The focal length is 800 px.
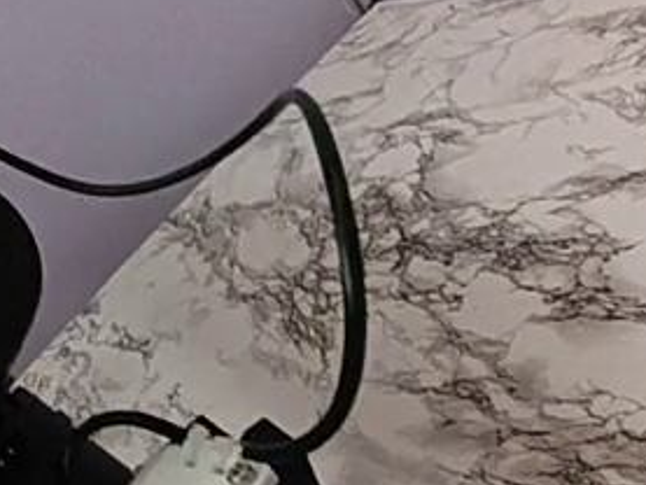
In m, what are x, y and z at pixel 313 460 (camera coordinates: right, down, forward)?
(-0.004, 0.120, 0.431)

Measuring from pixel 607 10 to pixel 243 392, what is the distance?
403mm

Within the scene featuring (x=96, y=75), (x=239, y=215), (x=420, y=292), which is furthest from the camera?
(x=96, y=75)

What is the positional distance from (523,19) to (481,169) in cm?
19.8

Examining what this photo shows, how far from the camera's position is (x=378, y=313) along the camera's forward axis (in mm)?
492

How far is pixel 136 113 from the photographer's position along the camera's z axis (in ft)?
2.770

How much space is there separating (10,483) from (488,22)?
605mm

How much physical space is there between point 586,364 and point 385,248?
0.198m

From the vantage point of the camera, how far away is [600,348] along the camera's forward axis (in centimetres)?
37.1

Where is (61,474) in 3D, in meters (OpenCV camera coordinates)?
(-0.078, 0.070, 0.227)

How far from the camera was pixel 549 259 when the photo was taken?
436mm

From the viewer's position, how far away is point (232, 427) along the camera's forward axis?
19.42 inches

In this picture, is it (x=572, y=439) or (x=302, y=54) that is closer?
(x=572, y=439)

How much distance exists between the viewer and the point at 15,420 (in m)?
0.230

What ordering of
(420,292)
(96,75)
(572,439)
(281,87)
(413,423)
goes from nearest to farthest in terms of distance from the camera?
(572,439)
(413,423)
(420,292)
(96,75)
(281,87)

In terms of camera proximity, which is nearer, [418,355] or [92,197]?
[418,355]

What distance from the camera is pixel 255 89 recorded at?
92.3 centimetres

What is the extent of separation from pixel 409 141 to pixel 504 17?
0.164 meters

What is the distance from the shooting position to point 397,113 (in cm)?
67.3

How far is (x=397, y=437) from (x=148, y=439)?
0.687ft

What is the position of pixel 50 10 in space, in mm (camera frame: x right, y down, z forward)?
(-278, -243, 776)

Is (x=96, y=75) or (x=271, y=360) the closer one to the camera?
(x=271, y=360)

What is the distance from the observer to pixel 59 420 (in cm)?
24.2
